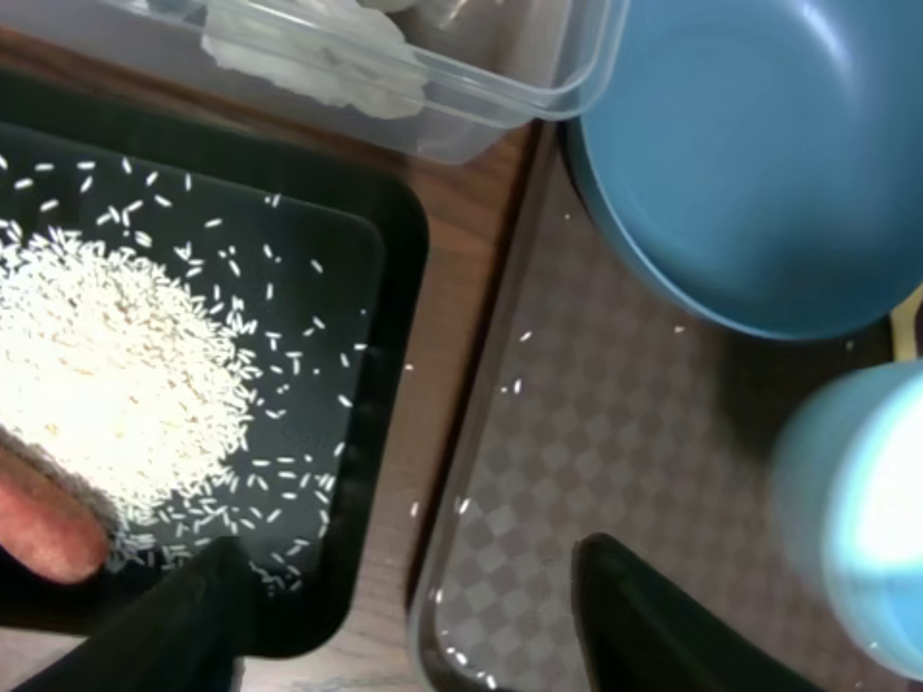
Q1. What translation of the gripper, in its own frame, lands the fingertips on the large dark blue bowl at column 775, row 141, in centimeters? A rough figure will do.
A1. right 19, up 3 and forward 26

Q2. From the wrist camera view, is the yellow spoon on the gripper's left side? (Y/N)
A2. N

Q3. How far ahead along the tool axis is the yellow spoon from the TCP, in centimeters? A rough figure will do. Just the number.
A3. 23

